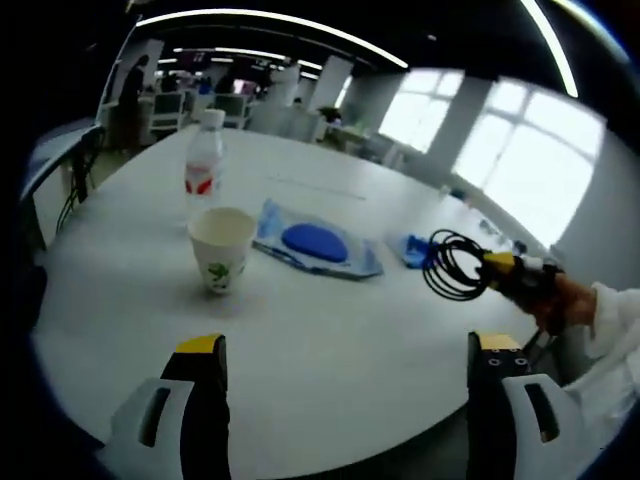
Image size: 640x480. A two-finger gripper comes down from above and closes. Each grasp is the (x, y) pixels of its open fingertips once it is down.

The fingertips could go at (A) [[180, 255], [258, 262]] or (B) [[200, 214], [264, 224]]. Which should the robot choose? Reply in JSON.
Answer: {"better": "A", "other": "misses"}

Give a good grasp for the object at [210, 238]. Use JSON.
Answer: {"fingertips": [[183, 246], [260, 247]]}

